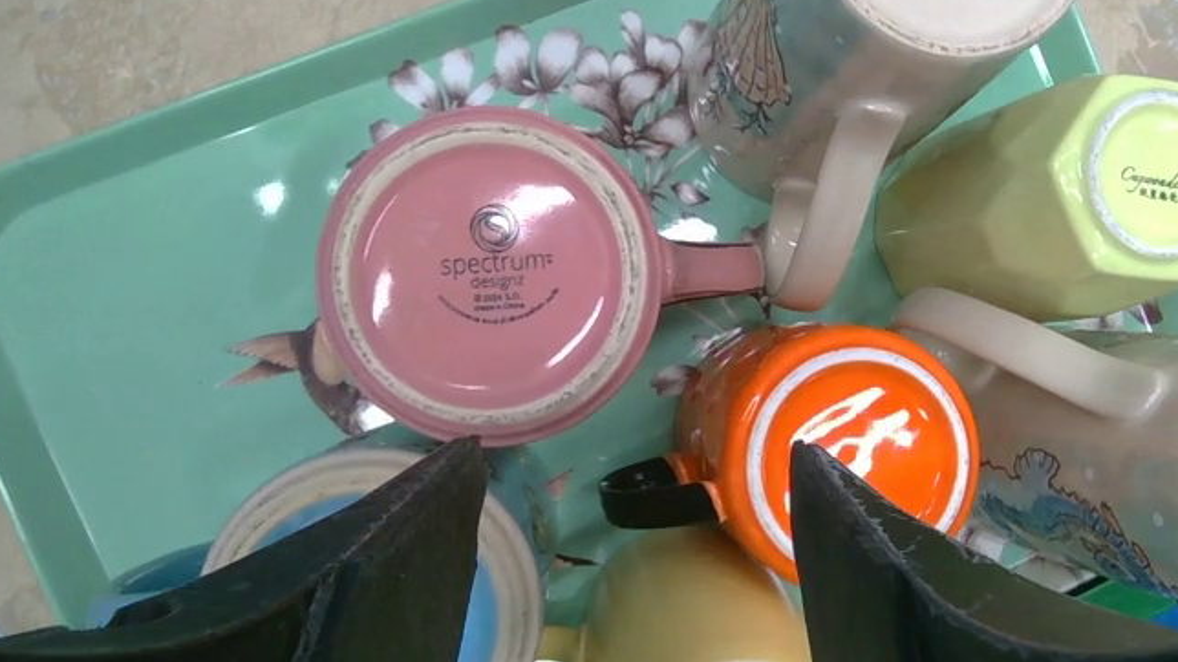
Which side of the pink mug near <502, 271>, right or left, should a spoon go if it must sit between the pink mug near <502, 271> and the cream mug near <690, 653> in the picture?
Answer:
right
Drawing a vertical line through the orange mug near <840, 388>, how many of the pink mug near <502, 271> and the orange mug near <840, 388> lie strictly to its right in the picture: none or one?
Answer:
none
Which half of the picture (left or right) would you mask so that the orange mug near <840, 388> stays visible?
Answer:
left
